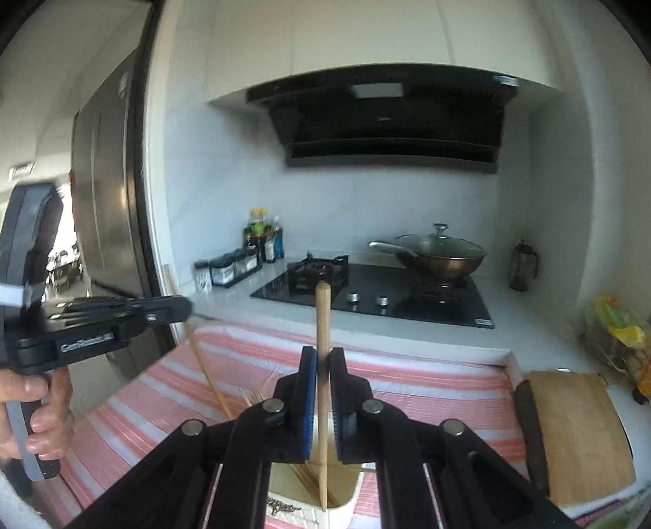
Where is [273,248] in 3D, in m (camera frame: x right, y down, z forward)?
(-0.241, -0.074, 1.208)

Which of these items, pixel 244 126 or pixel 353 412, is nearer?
pixel 353 412

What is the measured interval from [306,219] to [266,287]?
0.446 meters

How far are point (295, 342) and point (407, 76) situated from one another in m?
0.818

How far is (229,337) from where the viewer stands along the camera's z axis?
0.690m

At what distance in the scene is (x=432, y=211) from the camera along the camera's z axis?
1024 mm

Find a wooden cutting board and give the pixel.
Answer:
[578,425]

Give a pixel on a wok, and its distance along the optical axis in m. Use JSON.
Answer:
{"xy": [441, 253], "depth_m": 0.707}

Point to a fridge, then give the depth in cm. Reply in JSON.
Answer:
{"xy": [108, 202], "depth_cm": 80.8}

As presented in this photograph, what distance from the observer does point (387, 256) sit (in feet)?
3.742

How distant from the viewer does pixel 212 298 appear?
0.835 metres

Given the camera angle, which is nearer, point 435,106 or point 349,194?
point 435,106

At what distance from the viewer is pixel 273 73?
2.303 ft

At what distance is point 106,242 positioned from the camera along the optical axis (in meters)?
0.896

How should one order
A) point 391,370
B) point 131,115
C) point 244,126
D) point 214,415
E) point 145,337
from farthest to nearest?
point 244,126 → point 145,337 → point 131,115 → point 391,370 → point 214,415

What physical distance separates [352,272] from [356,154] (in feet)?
1.549

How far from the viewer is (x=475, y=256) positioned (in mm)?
692

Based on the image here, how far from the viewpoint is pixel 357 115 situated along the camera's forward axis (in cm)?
84.6

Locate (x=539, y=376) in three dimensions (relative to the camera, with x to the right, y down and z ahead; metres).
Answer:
(0.440, 0.216, 0.366)

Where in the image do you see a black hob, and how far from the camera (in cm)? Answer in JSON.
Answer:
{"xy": [368, 287], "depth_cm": 88.3}

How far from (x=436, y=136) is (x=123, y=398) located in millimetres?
1222
